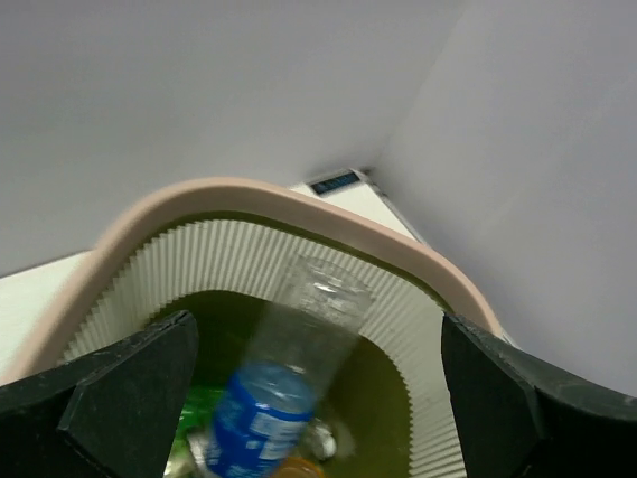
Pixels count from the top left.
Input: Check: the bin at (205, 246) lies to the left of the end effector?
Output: Yes
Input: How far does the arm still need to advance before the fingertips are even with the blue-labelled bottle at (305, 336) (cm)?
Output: 8.9 cm.
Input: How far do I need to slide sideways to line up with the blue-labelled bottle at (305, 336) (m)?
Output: Roughly 0.016 m to the left.
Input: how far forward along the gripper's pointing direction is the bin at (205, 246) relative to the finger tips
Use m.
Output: I'd say 0.119 m.
